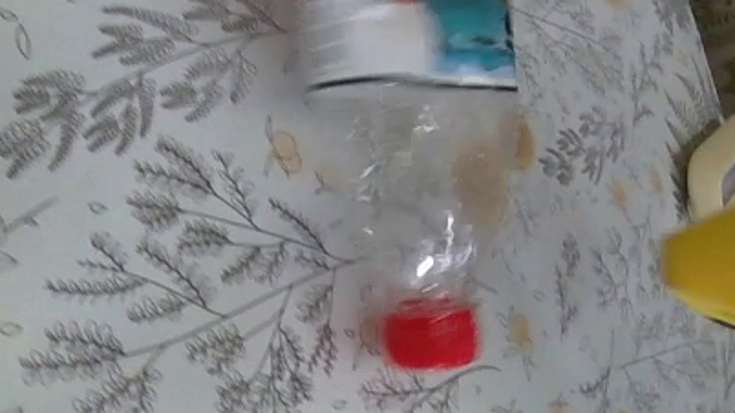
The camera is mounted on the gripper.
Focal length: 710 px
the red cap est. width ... 31 millimeters
